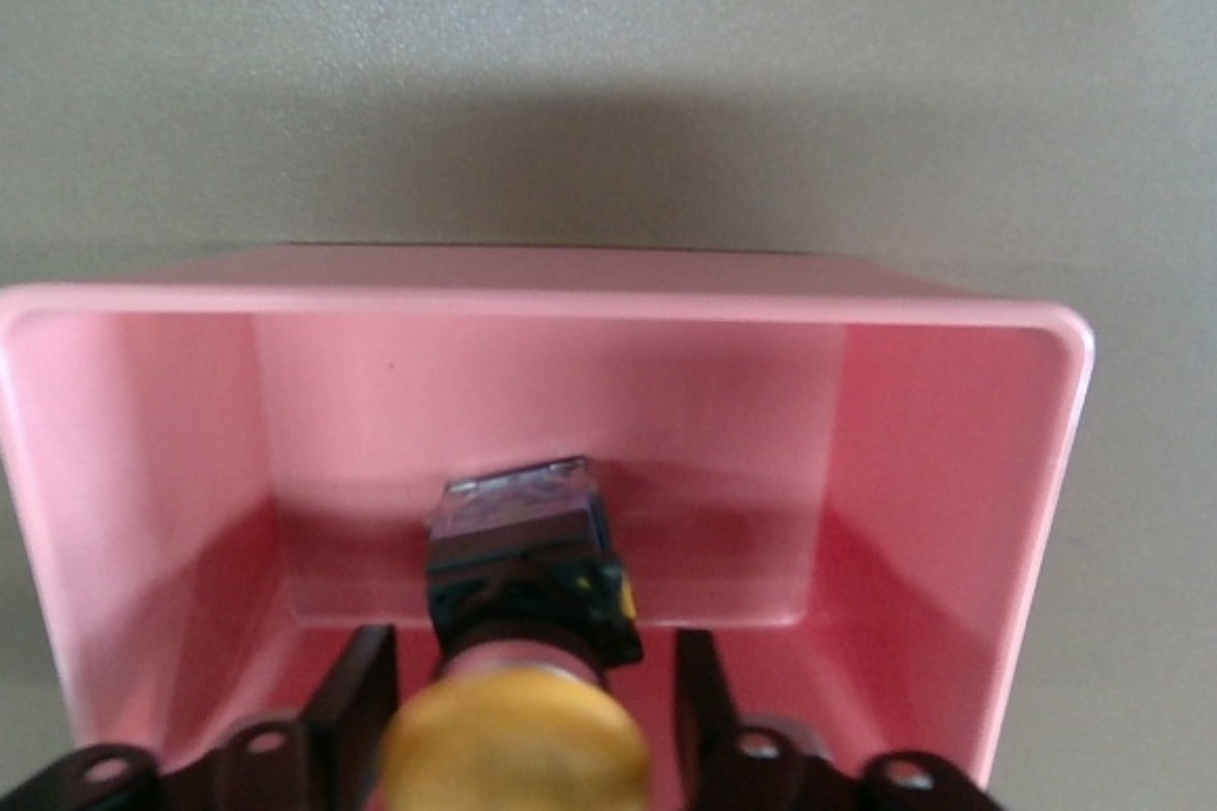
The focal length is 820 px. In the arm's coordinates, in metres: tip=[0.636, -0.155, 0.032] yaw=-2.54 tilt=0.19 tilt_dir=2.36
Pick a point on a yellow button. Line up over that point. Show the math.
Yellow button: at (516, 776)
Going straight down, the gripper lands at: (542, 573)
Gap right in the image ≈ -0.003 m
Gap up in the image ≈ 0.018 m (measured in the arm's xy plane; from this camera angle, the point appears below the landing spot)
Image right, in the arm's axes = (cos(yaw), sin(yaw)) = (cos(-2.54), sin(-2.54)) = (-0.824, -0.566)
Image up, in the arm's axes = (-sin(yaw), cos(yaw)) = (0.566, -0.824)
Move = gap right × image right + gap up × image up = -0.003 × (-0.824, -0.566) + 0.018 × (0.566, -0.824) = (0.013, -0.013) m
Target = tip + move = (0.636, -0.155) + (0.013, -0.013) = (0.649, -0.168) m
Length of the move = √(0.013² + (-0.013)²) = 0.018 m
Already lined up (within 0.02 m)? 0.018 < 0.02, so yes
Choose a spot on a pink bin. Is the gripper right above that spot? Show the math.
Pink bin: at (129, 480)
Going straight down, the gripper lands at: (542, 573)
Gap right in the image ≈ -0.063 m
Gap up in the image ≈ 0.053 m
Image right, in the arm's axes = (cos(yaw), sin(yaw)) = (cos(-2.54), sin(-2.54)) = (-0.824, -0.566)
Image up, in the arm's axes = (-sin(yaw), cos(yaw)) = (0.566, -0.824)
Move = gap right × image right + gap up × image up = -0.063 × (-0.824, -0.566) + 0.053 × (0.566, -0.824) = (0.082, -0.008) m
Target = tip + move = (0.636, -0.155) + (0.082, -0.008) = (0.718, -0.163) m
Length of the move = √(0.082² + (-0.008)²) = 0.082 m
Lined up (within 0.02 m)? 0.082 ≥ 0.02, so no
